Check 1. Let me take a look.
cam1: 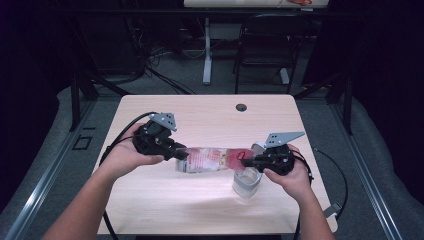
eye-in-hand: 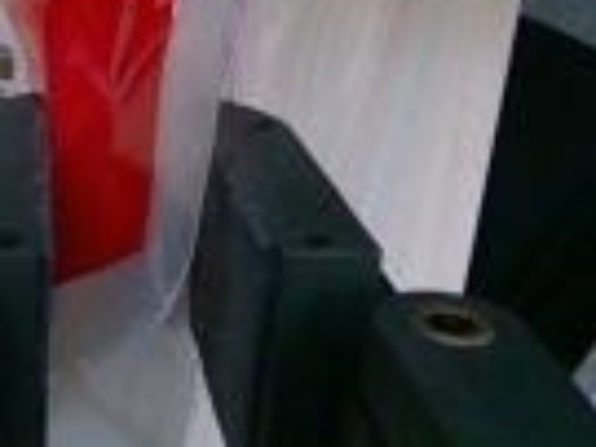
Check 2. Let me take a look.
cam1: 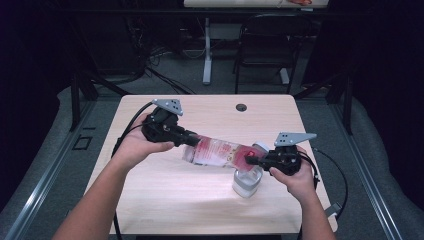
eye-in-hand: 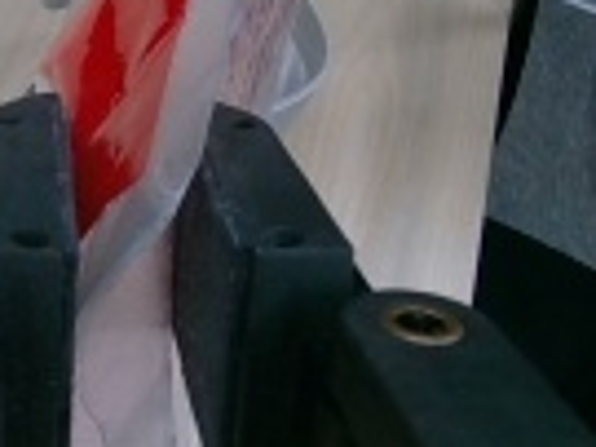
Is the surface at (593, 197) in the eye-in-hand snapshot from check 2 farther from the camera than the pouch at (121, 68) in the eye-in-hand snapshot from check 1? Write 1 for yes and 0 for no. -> 1
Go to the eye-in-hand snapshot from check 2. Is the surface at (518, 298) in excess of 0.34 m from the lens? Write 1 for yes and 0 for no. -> 1
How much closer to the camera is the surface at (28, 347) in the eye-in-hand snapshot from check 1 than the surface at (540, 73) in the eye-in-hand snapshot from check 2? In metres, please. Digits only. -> 1.266
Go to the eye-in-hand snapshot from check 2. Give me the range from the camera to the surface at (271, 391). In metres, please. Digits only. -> 0.089
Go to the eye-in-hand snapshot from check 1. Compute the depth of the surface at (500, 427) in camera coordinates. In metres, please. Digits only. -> 0.071
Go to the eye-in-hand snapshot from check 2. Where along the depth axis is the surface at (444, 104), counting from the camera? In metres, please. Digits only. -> 0.456
